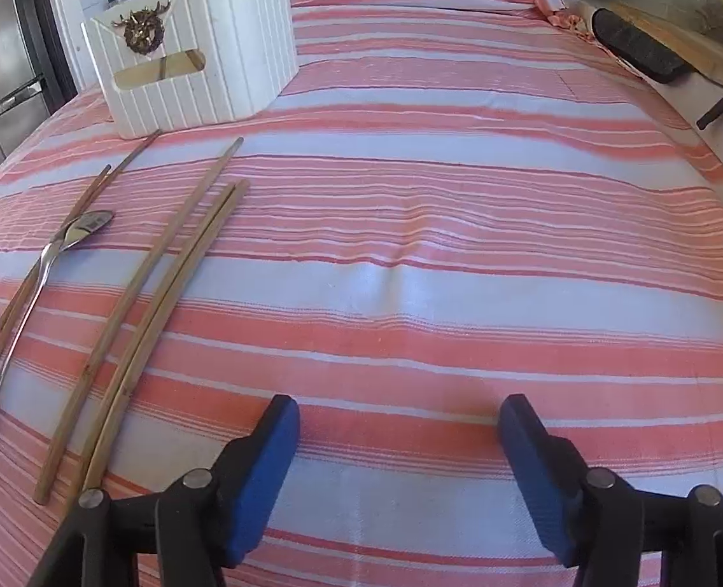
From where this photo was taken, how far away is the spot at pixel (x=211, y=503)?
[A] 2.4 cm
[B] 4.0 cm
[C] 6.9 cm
[C] 6.9 cm

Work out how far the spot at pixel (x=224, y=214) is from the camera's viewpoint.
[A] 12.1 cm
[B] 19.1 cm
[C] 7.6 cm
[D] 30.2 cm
[B] 19.1 cm

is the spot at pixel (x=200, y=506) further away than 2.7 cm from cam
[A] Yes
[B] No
[A] Yes

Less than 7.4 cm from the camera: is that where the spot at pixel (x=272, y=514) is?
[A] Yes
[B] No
[B] No

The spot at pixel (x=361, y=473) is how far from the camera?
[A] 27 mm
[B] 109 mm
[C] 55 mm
[B] 109 mm

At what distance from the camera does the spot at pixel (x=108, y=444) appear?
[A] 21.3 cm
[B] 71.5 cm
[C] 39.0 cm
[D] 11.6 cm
[D] 11.6 cm

